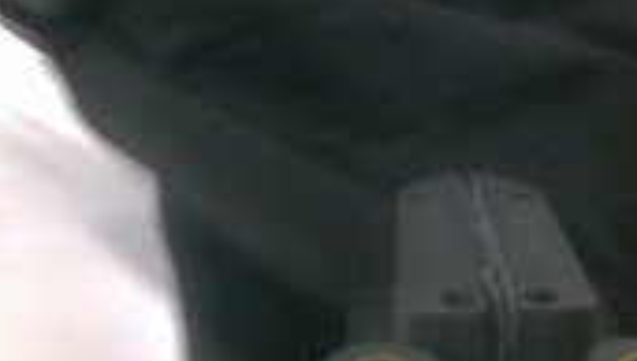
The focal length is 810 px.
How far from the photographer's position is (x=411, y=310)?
7.6 cm

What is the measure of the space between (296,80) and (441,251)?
0.103 m

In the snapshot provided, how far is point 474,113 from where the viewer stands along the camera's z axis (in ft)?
0.598

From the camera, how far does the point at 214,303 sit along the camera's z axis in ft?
0.574

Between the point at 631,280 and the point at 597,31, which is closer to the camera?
the point at 631,280

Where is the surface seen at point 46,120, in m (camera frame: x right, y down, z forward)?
(-0.084, -0.018, 0.261)

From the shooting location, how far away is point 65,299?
0.693ft

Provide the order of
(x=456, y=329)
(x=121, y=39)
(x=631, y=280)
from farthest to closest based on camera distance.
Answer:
(x=121, y=39), (x=631, y=280), (x=456, y=329)

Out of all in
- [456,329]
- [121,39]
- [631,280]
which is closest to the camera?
[456,329]

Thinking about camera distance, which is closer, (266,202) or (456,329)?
(456,329)

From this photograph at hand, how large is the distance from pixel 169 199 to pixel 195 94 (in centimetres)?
2.5

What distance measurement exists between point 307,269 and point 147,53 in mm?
62

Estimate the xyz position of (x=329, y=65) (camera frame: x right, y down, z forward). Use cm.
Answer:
(0.3, -2.6, 18.2)

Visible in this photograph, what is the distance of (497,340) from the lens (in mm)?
76

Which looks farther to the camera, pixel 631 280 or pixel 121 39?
pixel 121 39

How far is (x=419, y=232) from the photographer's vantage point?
9.1cm

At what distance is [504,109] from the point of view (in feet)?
0.594

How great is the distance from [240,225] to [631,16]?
0.119 metres

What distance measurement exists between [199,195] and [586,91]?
0.293ft

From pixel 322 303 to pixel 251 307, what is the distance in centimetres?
1.7

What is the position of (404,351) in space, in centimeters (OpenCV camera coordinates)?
(0.8, 1.5, 7.1)

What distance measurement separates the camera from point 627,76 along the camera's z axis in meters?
0.174

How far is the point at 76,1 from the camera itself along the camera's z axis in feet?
0.578
